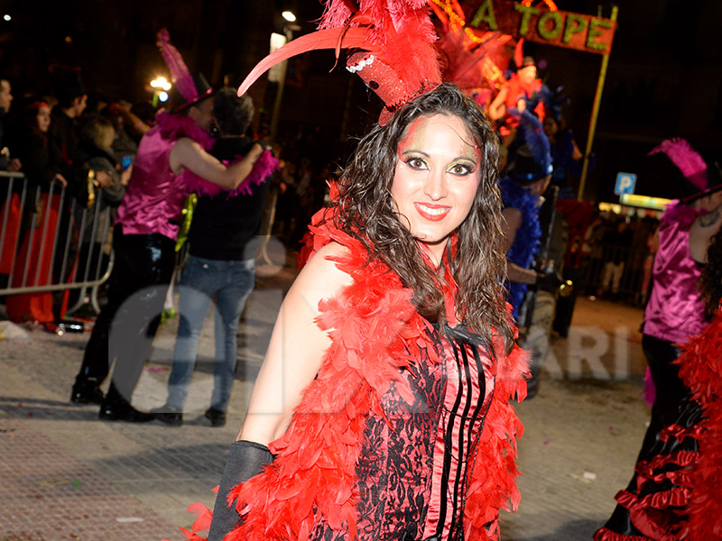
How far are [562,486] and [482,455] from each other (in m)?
3.09

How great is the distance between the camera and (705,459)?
123 inches

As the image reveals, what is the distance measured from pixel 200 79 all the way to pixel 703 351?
315 cm

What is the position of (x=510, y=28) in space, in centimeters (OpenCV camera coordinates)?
(207, -336, 1082)

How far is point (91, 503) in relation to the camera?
3.49 m

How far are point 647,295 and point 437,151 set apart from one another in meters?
13.7

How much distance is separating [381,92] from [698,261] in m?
2.54

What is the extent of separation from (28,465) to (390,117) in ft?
9.13

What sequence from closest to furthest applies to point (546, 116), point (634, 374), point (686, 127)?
point (546, 116), point (634, 374), point (686, 127)

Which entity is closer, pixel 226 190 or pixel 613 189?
pixel 226 190

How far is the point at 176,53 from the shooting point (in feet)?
16.0

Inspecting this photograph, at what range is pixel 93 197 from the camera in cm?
629

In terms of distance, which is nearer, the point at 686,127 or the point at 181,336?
the point at 181,336

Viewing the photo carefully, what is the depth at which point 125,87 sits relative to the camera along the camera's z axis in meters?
27.1

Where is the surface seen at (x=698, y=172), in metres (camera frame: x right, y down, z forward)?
(1.86, -0.54, 4.32)

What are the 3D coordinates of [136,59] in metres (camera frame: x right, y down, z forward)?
(-7.85, -7.40, 27.20)

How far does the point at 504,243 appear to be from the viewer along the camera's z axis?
7.34 feet

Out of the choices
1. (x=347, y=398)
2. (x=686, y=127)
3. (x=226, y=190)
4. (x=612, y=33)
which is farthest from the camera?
(x=686, y=127)

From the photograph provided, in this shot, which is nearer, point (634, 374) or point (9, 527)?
point (9, 527)

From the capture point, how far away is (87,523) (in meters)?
3.29

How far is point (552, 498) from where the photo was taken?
4.60 meters

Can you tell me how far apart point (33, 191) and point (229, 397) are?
2.51 metres

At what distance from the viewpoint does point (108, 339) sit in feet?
15.3
